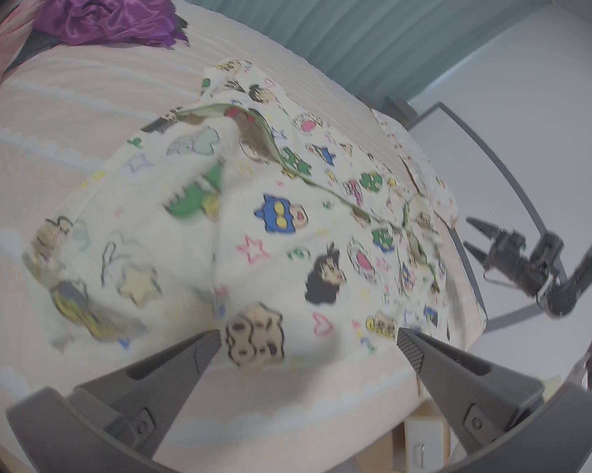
The spot at column 201, row 364 closer than the spot at column 428, row 86? Yes or no?
Answer:
yes
Guess how far the spot at column 346, row 108 is from the lens. Give it in metres.
Answer:
0.640 meters
Check if the spot at column 152, row 155 is closer to camera than the spot at column 330, row 174. Yes or no?
Answer:
yes
What's the depth of the spot at column 212, row 344 in this frame (metres)?
Answer:
0.086 meters
distance from camera to the spot at column 319, row 362 (metres)?
Answer:
0.126 meters
So how far is the spot at column 201, row 364 from the spot at column 428, row 86 (metres)?
Answer:
2.033 meters
